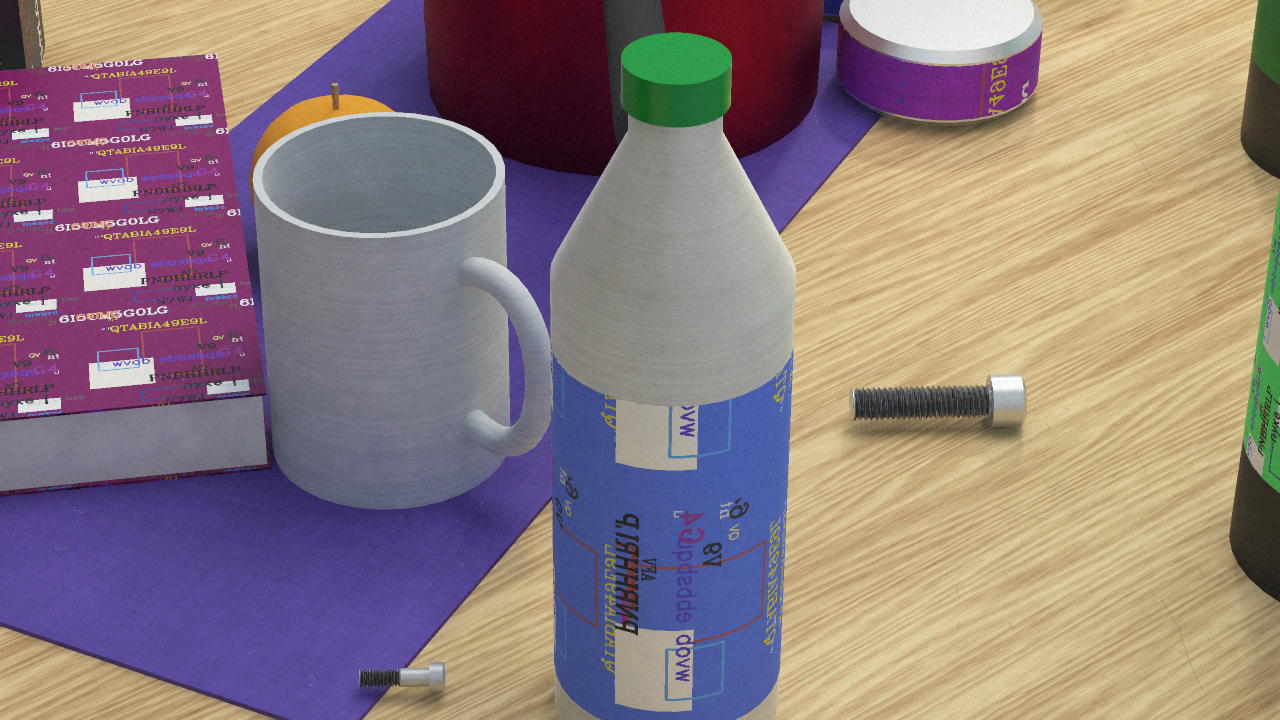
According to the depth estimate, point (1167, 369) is 107.6 cm from the camera.
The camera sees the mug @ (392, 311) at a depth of 95.5 cm.
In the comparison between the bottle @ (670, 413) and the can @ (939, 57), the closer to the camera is the bottle.
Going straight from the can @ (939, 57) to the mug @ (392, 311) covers 33.7 cm.
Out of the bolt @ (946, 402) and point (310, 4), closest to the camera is the bolt @ (946, 402).
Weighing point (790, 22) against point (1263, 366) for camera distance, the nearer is point (1263, 366).
